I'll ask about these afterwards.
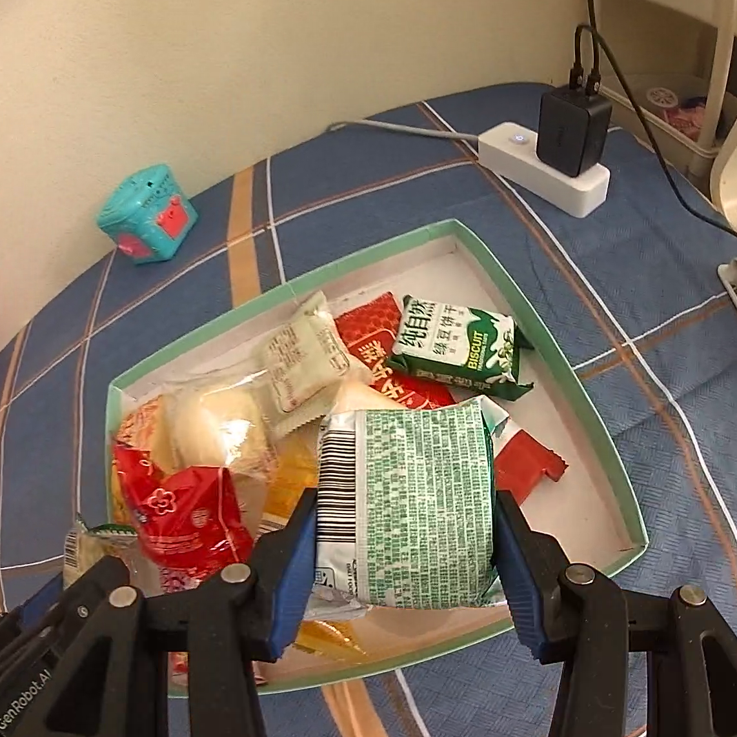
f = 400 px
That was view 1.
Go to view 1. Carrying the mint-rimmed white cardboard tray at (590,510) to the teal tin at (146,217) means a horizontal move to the left in the frame.
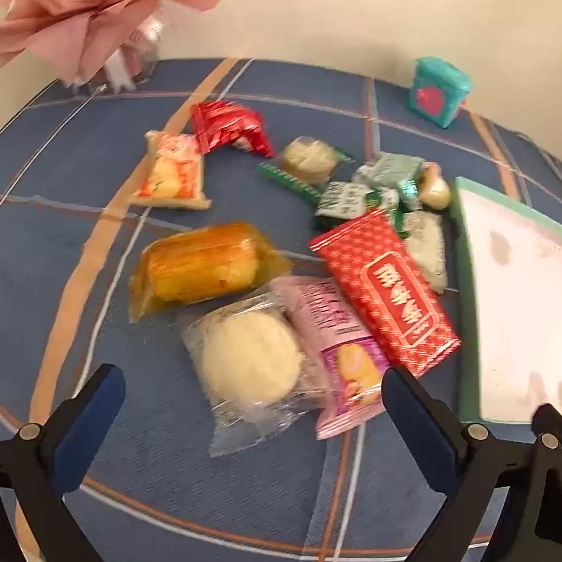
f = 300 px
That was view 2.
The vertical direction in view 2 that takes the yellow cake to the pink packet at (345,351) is down.
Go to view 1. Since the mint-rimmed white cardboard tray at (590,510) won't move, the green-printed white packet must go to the right in the image to meet it.
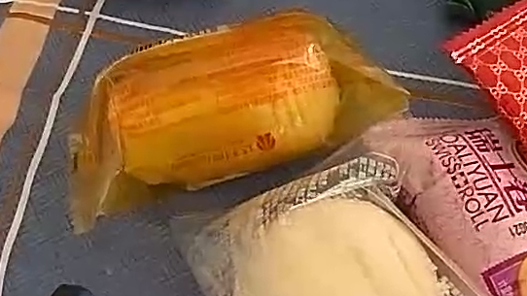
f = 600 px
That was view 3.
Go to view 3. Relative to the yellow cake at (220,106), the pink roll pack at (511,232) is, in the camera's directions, 8.2cm right, 3.5cm down and 0.9cm back.
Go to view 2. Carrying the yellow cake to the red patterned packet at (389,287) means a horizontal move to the right in the frame.
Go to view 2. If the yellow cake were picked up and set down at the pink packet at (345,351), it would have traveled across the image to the right.
